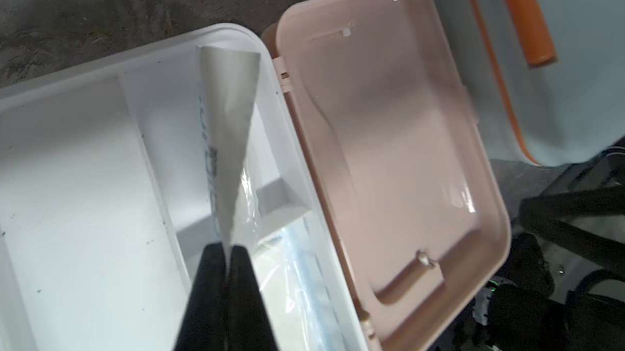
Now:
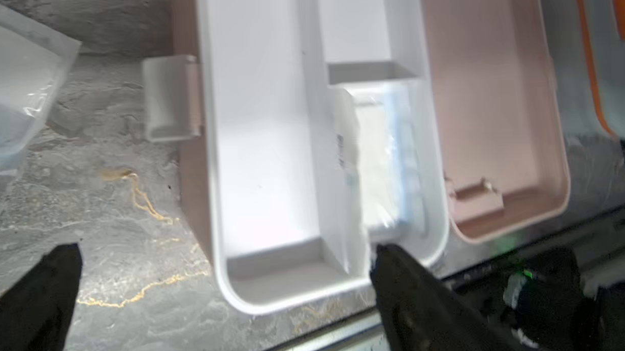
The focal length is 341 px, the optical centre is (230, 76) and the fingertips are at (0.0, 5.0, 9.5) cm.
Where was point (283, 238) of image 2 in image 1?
out of view
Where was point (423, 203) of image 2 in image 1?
[344, 345]
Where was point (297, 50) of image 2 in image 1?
[157, 222]
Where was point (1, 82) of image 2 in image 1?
out of view
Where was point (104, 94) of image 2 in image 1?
out of view
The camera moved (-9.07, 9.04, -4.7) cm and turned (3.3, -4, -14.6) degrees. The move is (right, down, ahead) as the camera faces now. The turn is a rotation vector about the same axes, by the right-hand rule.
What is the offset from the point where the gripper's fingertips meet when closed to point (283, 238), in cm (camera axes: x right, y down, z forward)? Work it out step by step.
In image 1: out of view, so can't triangulate
Estimated depth ≈ 21.0 cm
Right of the camera ≈ 3.3 cm
Down from the camera ≈ 9.4 cm
From the fingertips = (right, down, depth) - fingertips = (3.3, 9.4, 21.0) - (0.0, 5.0, 9.5) = (3.3, 4.4, 11.5) cm
Would the fingertips close on that exact spot? no
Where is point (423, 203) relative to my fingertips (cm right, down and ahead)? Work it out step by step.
In image 1: (344, 345)
Lens distortion: small
Corrected for the turn = (344, 345) rotated by (-3.3, 4, 14.6) degrees = (297, 409)
Parallax in y = 409 - 203 = 206 px
Pixels from centre = 409 - 76 = 333 px
Depth = (focal length * move down - pixels from centre * move ahead) / parallax = (341 * 9.04 - 333 * (-4.7)) / 206 = (3082.64 - (-1565.1)) / 206 = 4647.74 / 206 = 22.6 cm
Right of the camera ≈ 12.8 cm
Down from the camera ≈ 7.9 cm
From the fingertips = (right, down, depth) - fingertips = (12.8, 7.9, 22.6) - (0.0, 5.0, 9.5) = (12.8, 2.9, 13.1) cm
Would the fingertips close on that exact spot? no
